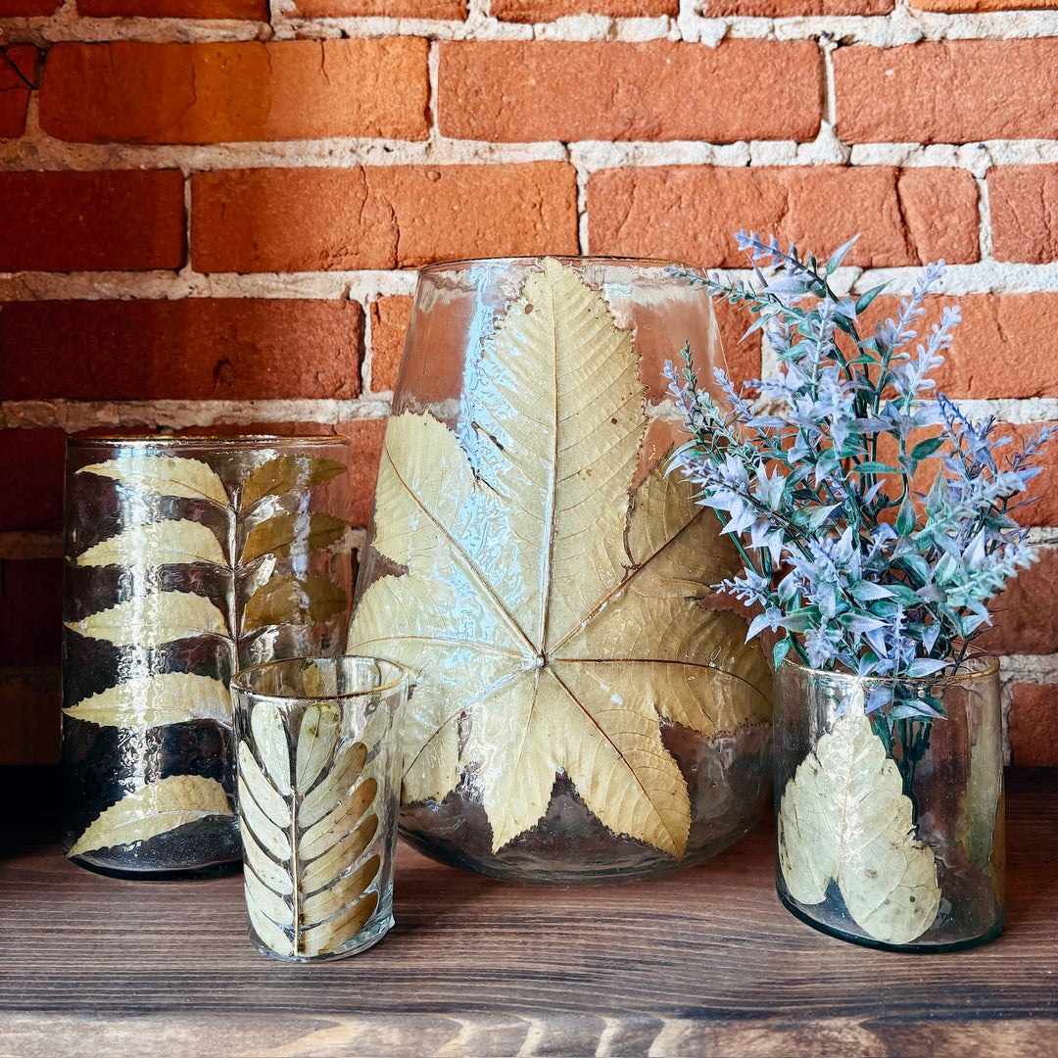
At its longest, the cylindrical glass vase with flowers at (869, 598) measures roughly 10.8 in.
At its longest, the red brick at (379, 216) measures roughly 8.0 in.
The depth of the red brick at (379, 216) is 30.0 in.
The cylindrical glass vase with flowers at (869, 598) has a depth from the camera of 21.7 in.
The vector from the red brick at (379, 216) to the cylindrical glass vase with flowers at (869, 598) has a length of 13.9 in.
